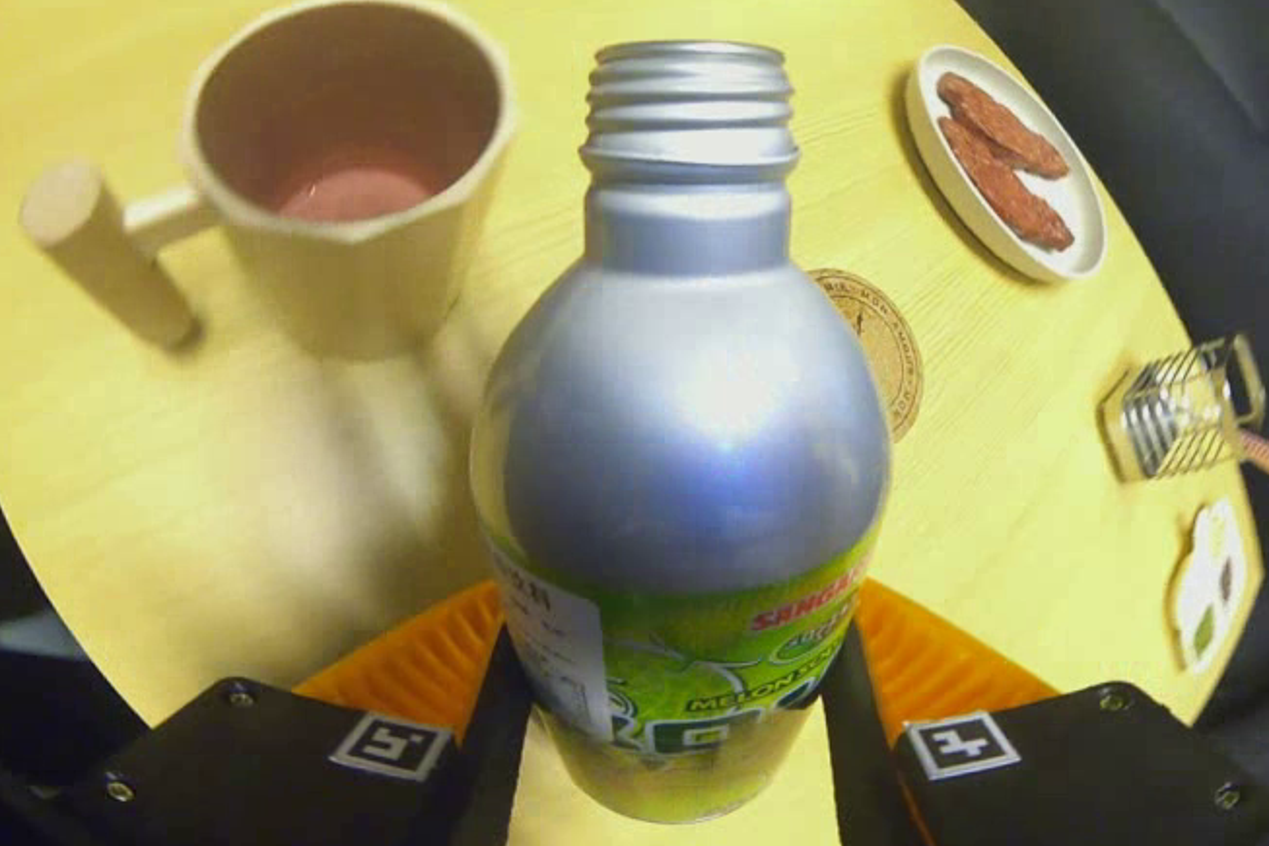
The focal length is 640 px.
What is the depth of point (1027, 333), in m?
0.318
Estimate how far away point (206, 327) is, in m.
0.182
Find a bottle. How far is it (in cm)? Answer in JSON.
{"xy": [681, 421], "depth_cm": 7.4}
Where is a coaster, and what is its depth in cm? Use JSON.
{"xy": [883, 347], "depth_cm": 27.4}
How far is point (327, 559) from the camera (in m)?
0.169
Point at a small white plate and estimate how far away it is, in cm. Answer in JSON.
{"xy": [1065, 255], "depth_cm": 35.1}
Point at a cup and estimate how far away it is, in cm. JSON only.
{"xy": [350, 170], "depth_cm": 20.4}
